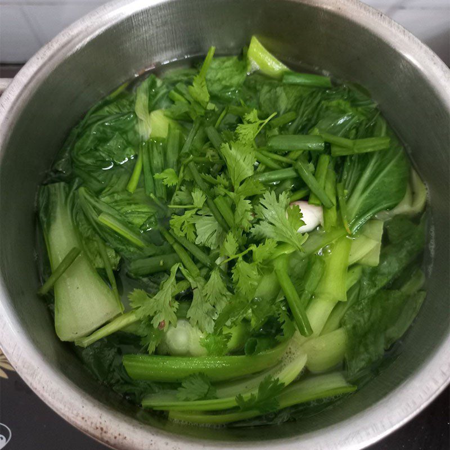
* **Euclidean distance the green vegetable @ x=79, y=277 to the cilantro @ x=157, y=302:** 5 cm.
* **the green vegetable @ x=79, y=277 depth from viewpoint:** 31 cm.
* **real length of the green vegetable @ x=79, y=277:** 8 cm.
